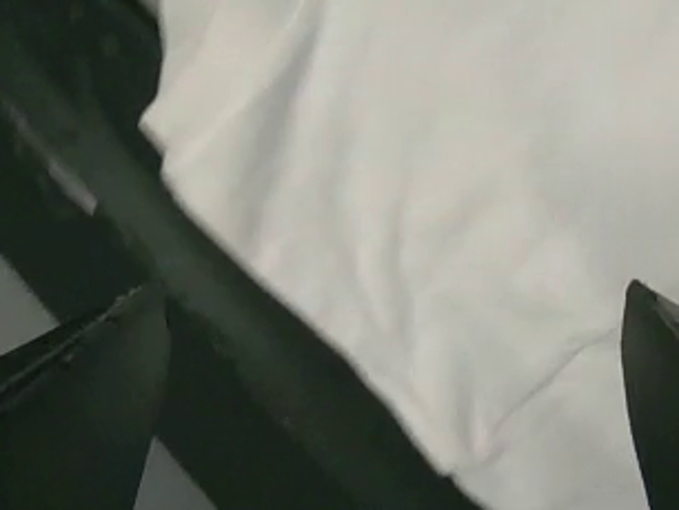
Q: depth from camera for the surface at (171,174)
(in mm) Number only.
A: 293
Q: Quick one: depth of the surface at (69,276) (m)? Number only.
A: 0.337
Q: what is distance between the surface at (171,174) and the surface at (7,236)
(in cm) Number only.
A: 9.5
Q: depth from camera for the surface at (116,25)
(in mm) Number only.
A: 297
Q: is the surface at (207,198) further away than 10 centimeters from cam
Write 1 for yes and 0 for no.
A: 1
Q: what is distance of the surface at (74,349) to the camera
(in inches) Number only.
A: 4.6
